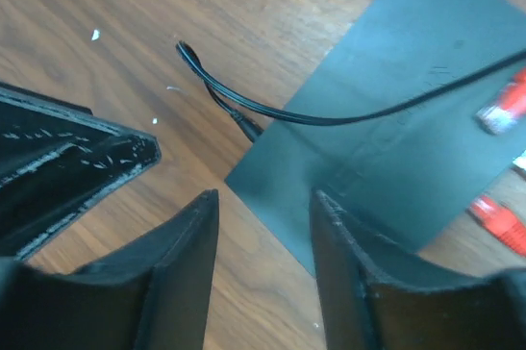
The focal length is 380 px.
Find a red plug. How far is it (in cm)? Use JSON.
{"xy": [494, 217], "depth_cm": 17.6}
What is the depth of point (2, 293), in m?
0.032
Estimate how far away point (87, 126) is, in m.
0.135
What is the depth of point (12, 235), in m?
0.122
